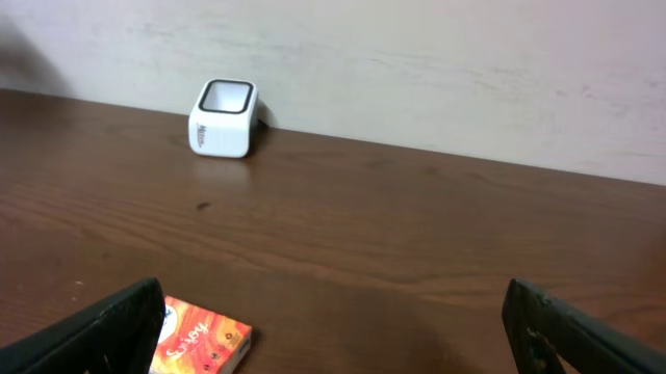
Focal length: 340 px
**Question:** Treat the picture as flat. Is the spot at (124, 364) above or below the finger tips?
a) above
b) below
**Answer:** b

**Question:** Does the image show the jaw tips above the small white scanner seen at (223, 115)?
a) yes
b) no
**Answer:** b

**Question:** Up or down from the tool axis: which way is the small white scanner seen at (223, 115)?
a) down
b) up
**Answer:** a

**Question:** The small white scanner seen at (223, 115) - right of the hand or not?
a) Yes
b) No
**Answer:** b

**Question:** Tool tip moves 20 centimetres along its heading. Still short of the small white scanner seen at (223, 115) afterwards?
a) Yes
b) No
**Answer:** a

